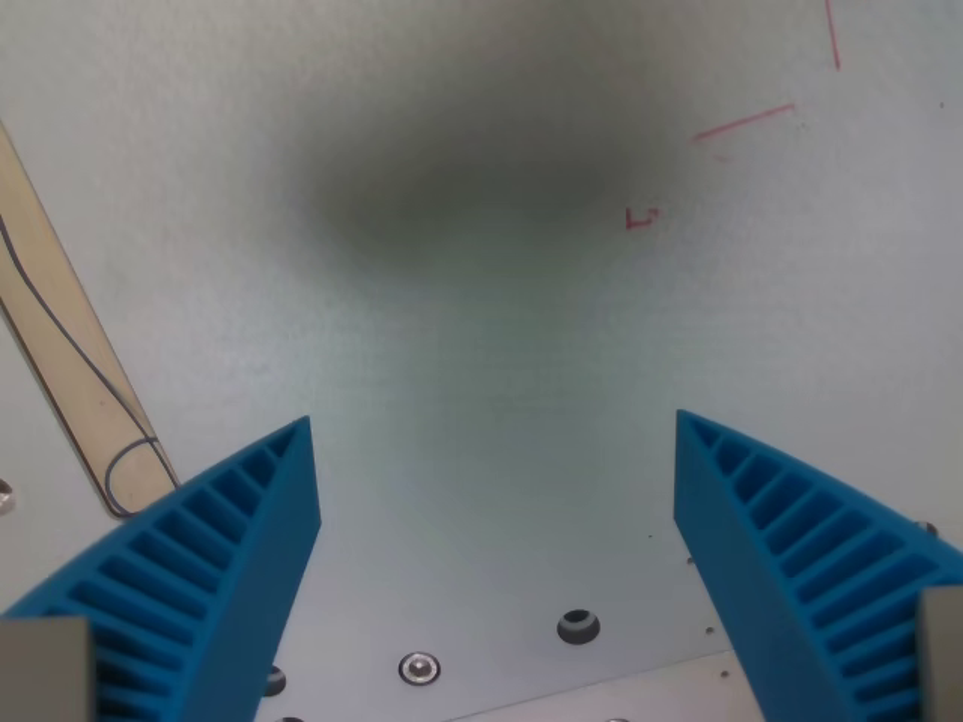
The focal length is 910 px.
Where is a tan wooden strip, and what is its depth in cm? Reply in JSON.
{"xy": [69, 322], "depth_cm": 33.3}
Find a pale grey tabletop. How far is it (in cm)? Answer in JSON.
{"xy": [497, 346], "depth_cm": 34.2}
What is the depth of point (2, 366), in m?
0.34
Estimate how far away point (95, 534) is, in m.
0.37
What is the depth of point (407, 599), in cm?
38.9
